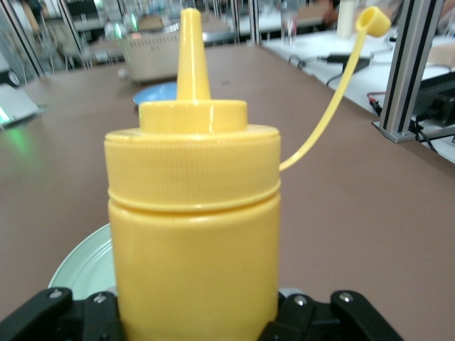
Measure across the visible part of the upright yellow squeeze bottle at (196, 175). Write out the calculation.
Actual size: about 5.3 cm
Opposite edges: (107, 175), (279, 175)
Apparent size = 279 - 107 = 172 px
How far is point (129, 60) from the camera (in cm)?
99.7
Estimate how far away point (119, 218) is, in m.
0.08
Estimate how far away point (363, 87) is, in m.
0.78
